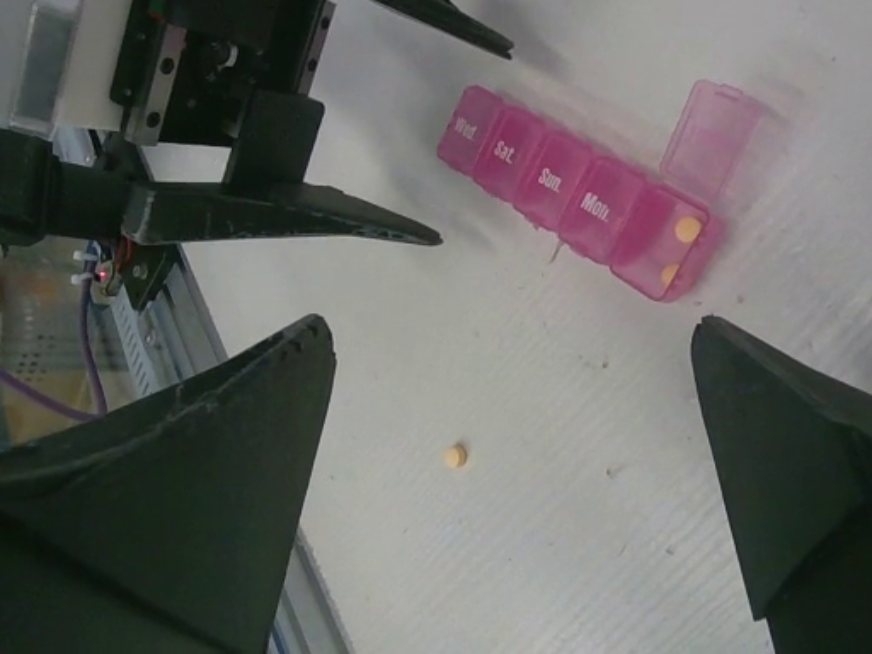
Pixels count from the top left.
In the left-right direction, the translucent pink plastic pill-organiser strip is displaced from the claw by 1.8 in to the right.
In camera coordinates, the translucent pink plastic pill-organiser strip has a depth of 9.8 in.
